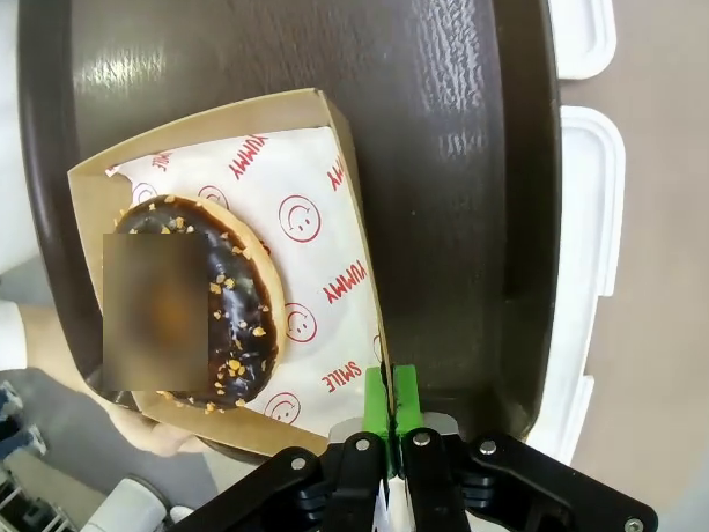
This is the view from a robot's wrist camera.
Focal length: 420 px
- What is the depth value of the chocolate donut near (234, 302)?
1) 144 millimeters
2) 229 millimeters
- 1
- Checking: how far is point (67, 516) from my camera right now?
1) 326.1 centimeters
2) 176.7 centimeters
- 1
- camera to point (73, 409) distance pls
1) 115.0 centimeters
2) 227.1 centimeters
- 2
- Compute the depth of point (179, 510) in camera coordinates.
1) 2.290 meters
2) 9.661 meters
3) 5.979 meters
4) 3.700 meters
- 1
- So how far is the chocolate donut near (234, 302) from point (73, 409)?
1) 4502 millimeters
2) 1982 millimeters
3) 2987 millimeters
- 3
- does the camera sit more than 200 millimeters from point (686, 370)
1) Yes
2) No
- 1
